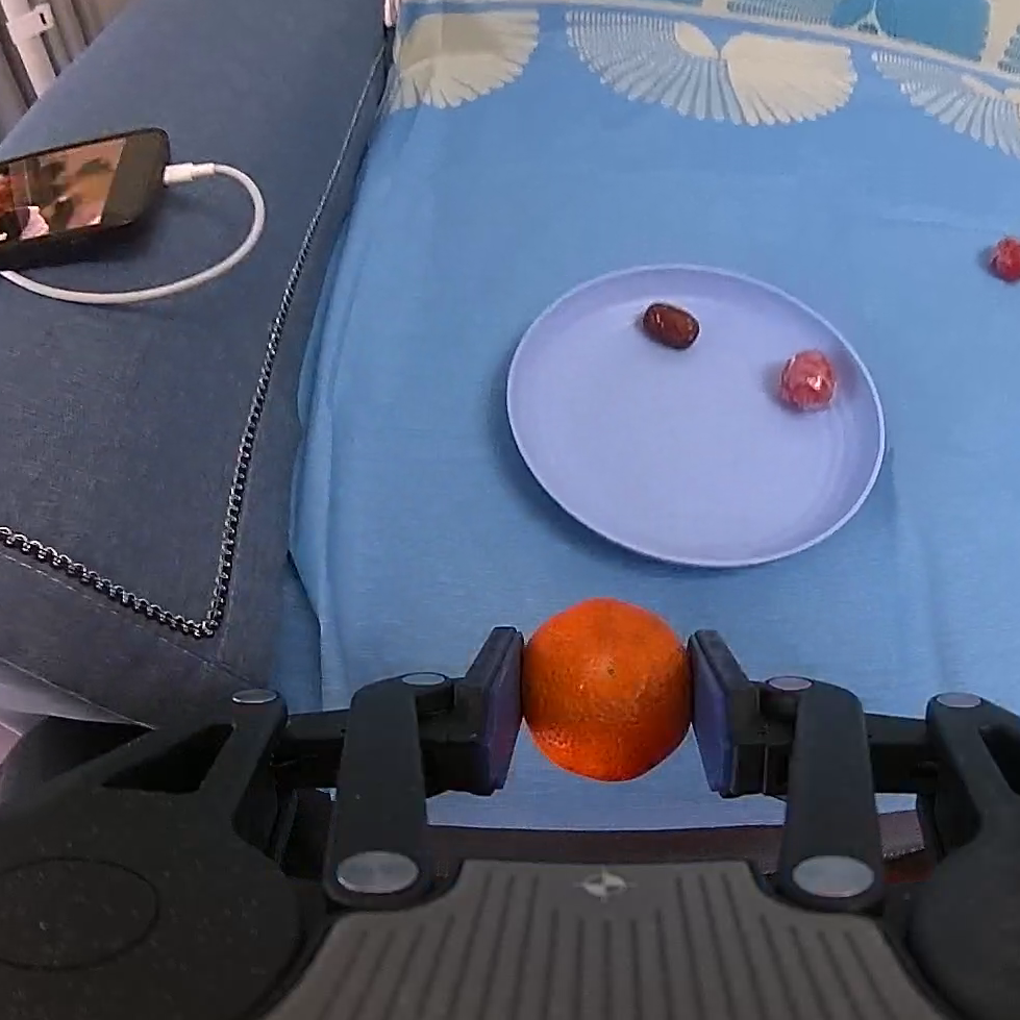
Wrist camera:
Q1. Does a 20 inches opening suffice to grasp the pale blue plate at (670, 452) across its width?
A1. Yes.

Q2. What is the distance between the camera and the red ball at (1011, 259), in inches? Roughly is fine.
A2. Roughly 19 inches.

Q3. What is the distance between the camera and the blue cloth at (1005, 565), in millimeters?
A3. Roughly 371 millimeters.

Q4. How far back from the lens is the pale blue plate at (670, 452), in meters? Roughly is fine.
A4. Roughly 0.40 meters.

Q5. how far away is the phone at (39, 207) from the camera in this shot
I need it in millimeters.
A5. Roughly 246 millimeters.

